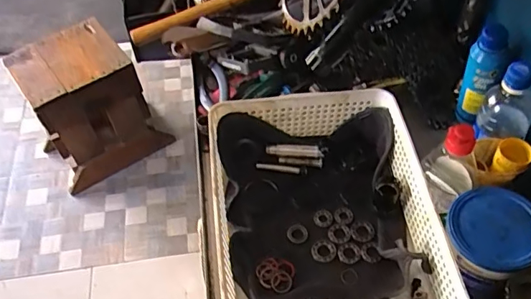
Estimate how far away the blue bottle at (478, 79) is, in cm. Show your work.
Endpoints: (499, 23), (469, 123)
True span ≈ 14.1 cm
Span in the image = √((499 − 469)² + (123 − 23)²) = 104 px
Focal length ≈ 490 px
Depth = focal length × true span / span in the image = 490 × 14.1 / 104 = 66.4 cm
